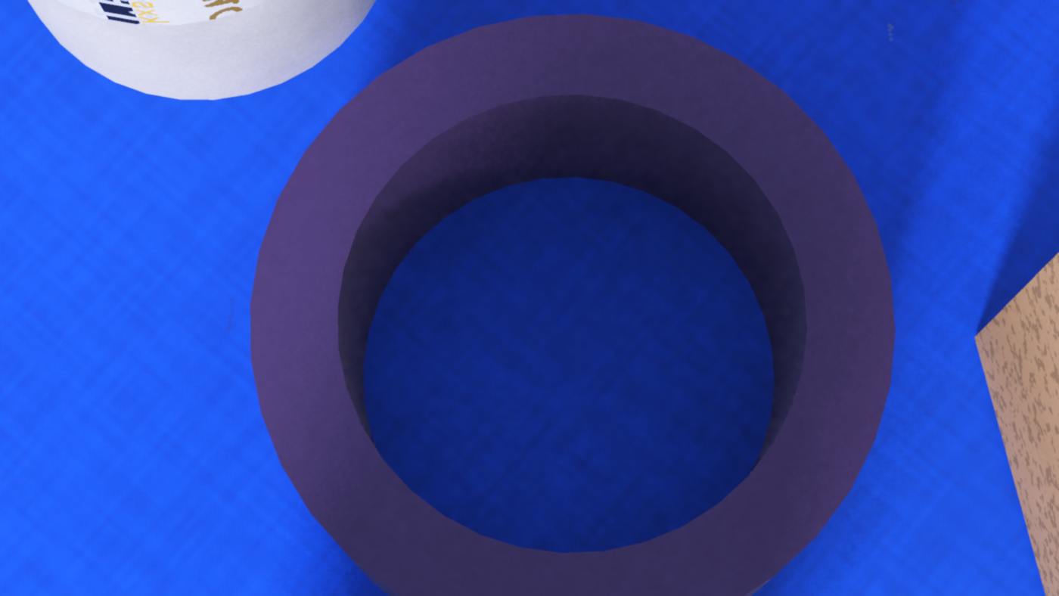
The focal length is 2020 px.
The spot at (767,570) lies at roughly 32cm from the camera.
Looking at the spot at (1054,69) and the spot at (857,277), the camera sits closer to the spot at (857,277).
Seen from the camera, the spot at (606,584) lies at a depth of 32cm.
The distance between the lens and the spot at (631,76) is 34cm.
In camera coordinates, the spot at (659,433) has a depth of 37cm.
The distance separating the spot at (1054,69) and the spot at (631,76) is roughly 10cm.
Measured from the camera, the spot at (900,365) is 37cm away.
